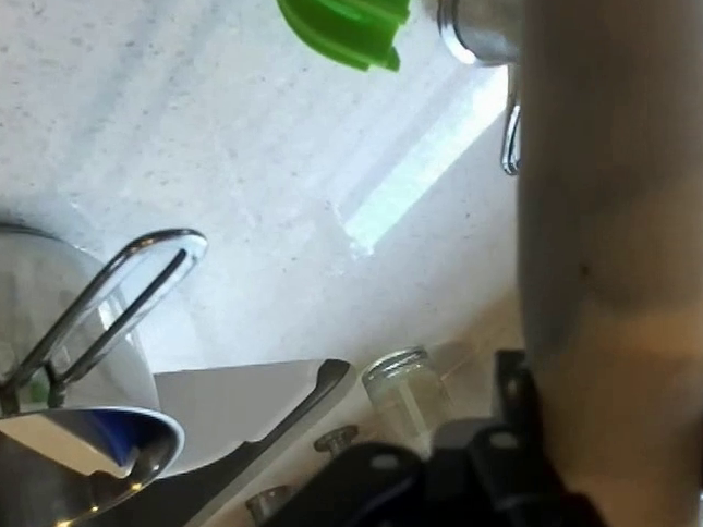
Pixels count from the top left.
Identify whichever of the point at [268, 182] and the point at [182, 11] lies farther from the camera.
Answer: point at [268, 182]
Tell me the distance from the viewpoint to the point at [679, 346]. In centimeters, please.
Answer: 13
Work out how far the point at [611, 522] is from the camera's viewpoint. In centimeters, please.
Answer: 14
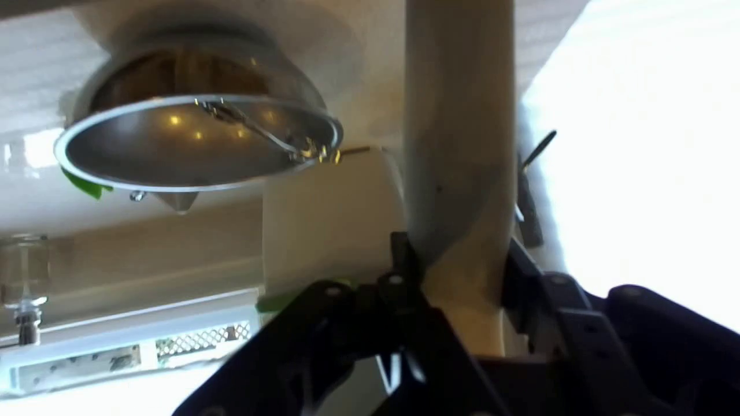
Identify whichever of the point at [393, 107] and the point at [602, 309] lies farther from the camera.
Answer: point at [393, 107]
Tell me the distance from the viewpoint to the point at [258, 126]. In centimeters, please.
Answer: 36
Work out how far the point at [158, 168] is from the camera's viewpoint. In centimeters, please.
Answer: 39
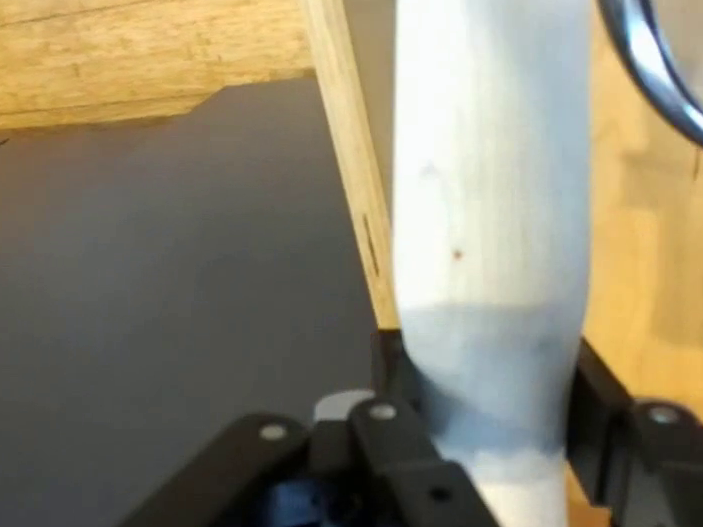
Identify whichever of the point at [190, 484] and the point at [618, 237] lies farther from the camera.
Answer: point at [618, 237]
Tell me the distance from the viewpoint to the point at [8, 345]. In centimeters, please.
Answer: 61
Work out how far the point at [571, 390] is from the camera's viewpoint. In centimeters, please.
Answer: 15
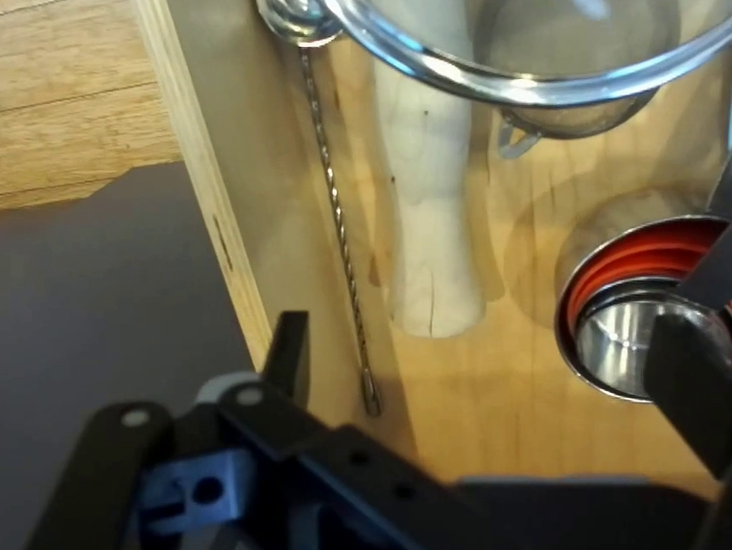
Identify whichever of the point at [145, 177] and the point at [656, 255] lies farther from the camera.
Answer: point at [145, 177]
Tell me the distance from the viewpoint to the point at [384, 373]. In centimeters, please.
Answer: 36
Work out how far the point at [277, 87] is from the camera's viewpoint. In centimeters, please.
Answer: 27
